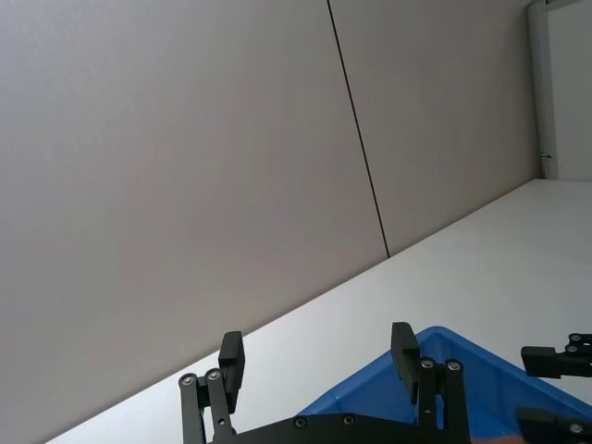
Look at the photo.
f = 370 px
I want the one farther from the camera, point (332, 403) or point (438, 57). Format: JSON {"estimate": "point (438, 57)"}
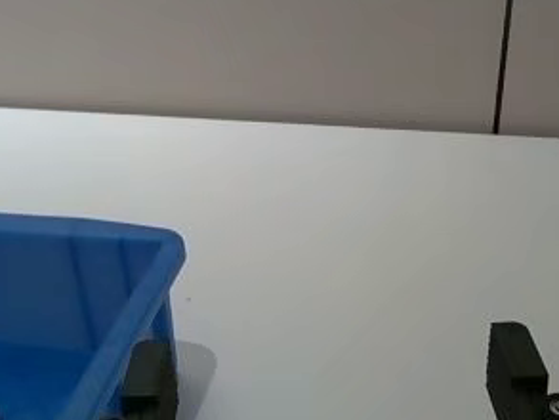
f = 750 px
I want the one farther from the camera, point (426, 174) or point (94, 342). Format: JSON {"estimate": "point (426, 174)"}
